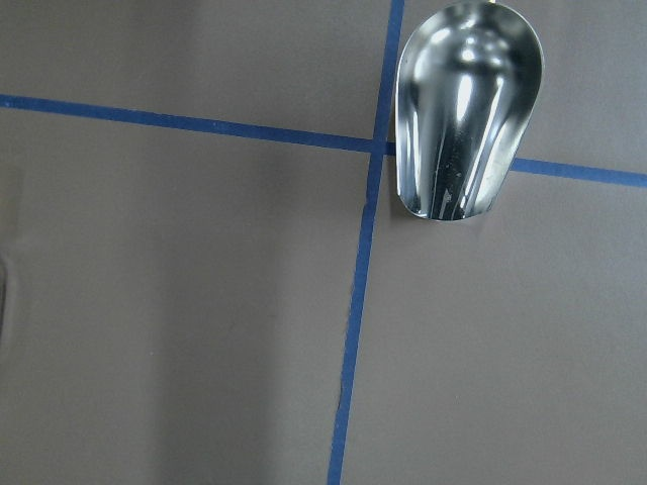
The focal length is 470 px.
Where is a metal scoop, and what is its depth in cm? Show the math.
Pixel: (470, 70)
Edges: (396, 102), (527, 119)
Size in pixels = √((527 - 396)² + (119 - 102)²) = 132 px
True size ≈ 9.1 cm
Depth = focal length · true size / size in pixels = 470 · 9.1 / 132 = 32.4 cm
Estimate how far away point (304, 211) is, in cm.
35.8
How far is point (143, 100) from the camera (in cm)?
35.9
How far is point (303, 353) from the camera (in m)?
0.359
